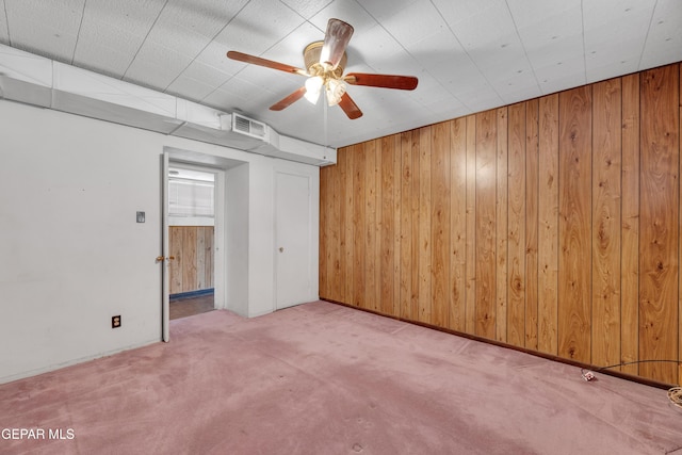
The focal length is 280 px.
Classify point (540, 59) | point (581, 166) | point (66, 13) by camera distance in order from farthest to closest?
point (581, 166)
point (540, 59)
point (66, 13)

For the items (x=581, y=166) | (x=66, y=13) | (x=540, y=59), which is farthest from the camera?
(x=581, y=166)

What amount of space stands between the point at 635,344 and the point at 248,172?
4369mm

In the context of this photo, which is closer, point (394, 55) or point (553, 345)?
point (394, 55)

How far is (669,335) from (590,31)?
91.0 inches

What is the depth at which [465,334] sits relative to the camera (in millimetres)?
3215

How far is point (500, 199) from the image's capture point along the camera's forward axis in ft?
9.81

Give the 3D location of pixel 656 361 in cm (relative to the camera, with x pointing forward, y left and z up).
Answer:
(221, -248, -105)

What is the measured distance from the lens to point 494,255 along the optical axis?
3037mm

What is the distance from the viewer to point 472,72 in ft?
7.55

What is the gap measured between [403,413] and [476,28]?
8.40 ft

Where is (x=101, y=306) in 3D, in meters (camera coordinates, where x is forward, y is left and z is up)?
(2.71, 2.29, -0.76)

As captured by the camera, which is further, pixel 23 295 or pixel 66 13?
pixel 23 295

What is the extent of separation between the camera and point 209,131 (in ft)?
10.0

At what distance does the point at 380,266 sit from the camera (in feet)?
13.2

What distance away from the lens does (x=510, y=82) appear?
8.07 feet

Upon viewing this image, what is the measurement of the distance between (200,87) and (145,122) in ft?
2.38

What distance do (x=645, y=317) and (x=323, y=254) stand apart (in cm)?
377

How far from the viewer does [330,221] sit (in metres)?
4.71

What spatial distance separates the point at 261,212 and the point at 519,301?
334cm

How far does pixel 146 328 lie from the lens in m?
2.98

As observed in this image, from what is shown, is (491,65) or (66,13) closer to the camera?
(66,13)

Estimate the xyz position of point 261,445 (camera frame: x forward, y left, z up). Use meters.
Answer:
(1.62, 0.46, -1.25)
